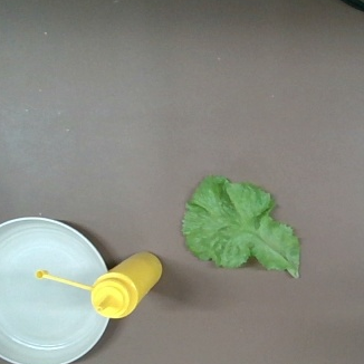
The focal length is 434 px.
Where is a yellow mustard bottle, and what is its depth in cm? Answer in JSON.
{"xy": [127, 285], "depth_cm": 43.3}
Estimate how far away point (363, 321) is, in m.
0.574
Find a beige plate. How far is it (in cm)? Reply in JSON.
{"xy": [34, 296], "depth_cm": 57.2}
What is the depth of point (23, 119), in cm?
55.3
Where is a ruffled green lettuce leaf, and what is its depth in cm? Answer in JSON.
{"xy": [239, 227], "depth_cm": 55.0}
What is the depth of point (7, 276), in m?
0.567
